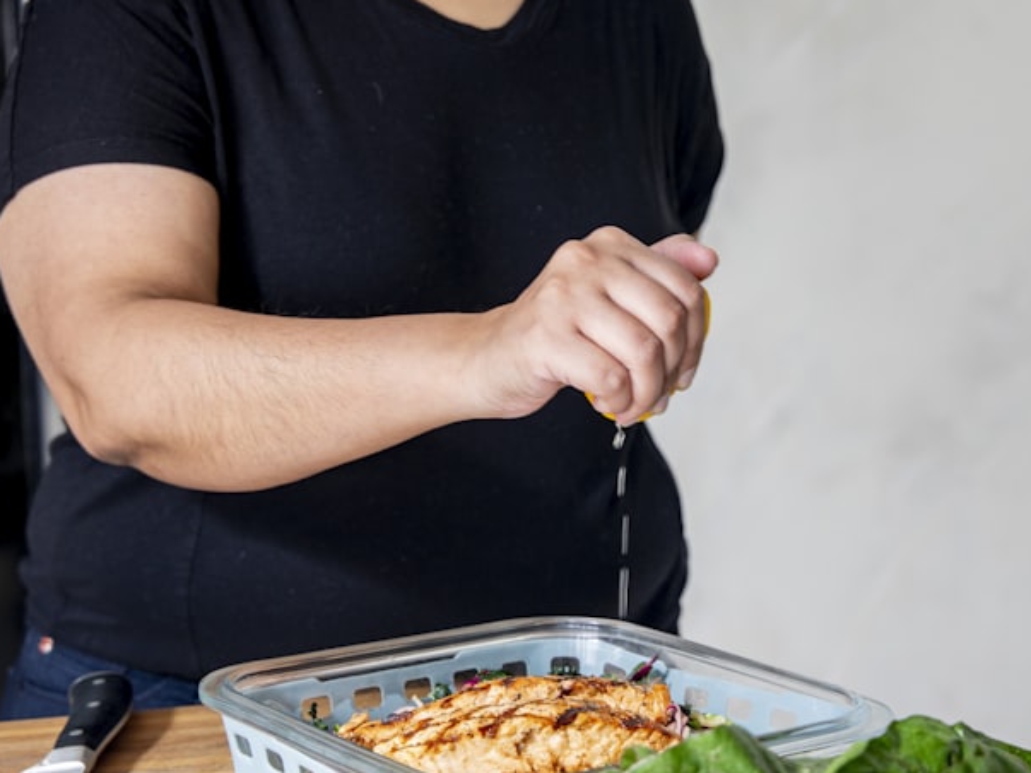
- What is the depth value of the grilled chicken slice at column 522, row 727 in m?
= 1.00
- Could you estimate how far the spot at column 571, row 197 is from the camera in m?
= 1.41
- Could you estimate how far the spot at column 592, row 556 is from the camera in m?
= 1.43
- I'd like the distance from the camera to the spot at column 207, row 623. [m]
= 1.37
